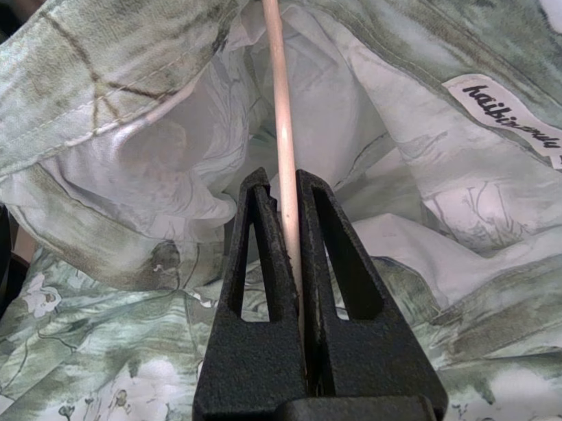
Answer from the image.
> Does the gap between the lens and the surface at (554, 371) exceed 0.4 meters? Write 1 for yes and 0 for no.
0
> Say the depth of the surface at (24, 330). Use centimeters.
about 34.2 centimeters
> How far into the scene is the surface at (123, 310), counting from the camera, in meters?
about 0.303 meters
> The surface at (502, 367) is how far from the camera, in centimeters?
about 22.3 centimeters
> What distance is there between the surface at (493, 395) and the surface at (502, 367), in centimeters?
about 1.4 centimeters
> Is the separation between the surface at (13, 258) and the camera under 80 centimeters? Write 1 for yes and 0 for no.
1
